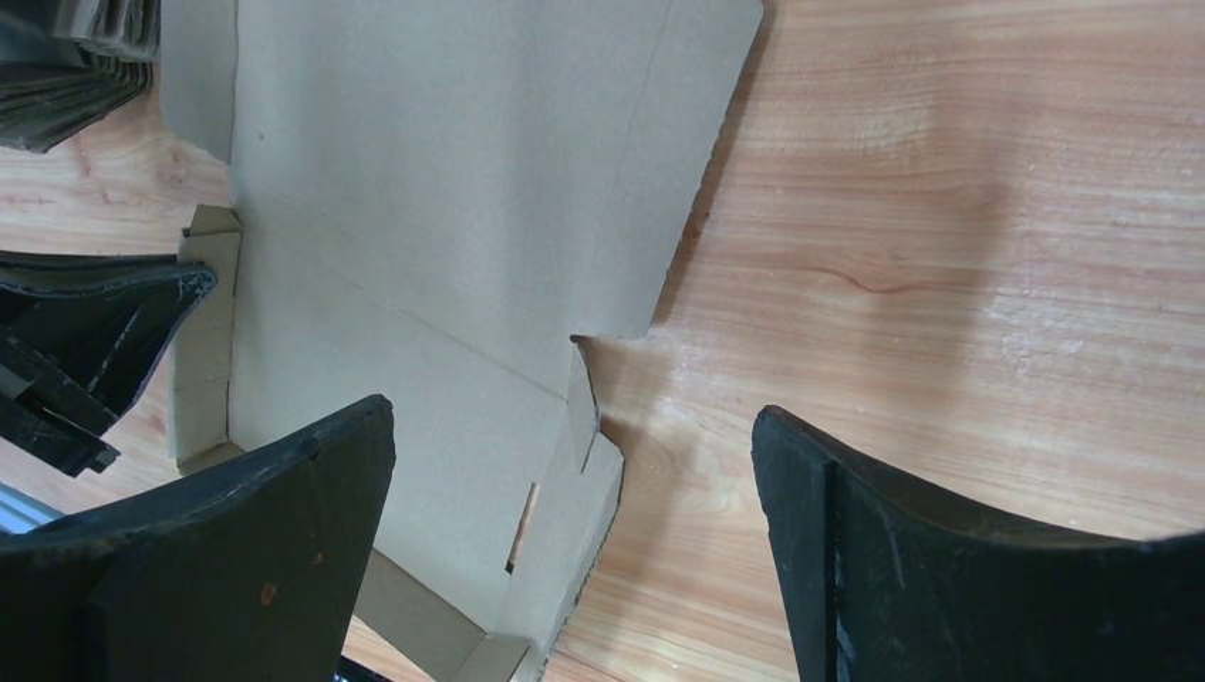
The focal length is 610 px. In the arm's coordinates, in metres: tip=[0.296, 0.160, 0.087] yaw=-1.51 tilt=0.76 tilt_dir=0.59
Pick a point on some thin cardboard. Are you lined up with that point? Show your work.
Thin cardboard: pixel (475, 135)
Spot straight below the gripper: (672, 344)
Error right in the image ≈ -0.079 m
Error up in the image ≈ 0.073 m
Image right, in the arm's axes = (cos(yaw), sin(yaw)) = (cos(-1.51), sin(-1.51)) = (0.061, -0.998)
Image up, in the arm's axes = (-sin(yaw), cos(yaw)) = (0.998, 0.061)
Move = error right * image right + error up * image up = -0.079 * (0.061, -0.998) + 0.073 * (0.998, 0.061) = (0.068, 0.083) m
New position = tip + move = (0.296, 0.160) + (0.068, 0.083) = (0.364, 0.243) m
Distance to move = sqrt(0.068^2 + 0.083^2) = 0.107 m
Lined up (within 0.02 m)? 0.107 >= 0.02, so no
